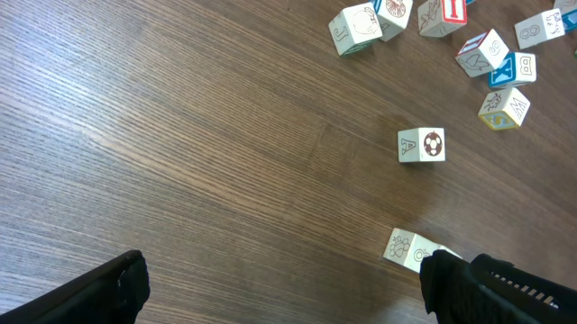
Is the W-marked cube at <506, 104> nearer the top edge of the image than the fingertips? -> Yes.
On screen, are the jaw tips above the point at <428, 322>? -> Yes.
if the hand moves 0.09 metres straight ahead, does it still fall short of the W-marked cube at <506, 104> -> yes
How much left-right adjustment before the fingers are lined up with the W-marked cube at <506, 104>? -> For the W-marked cube at <506, 104>: 221 millimetres to the right.
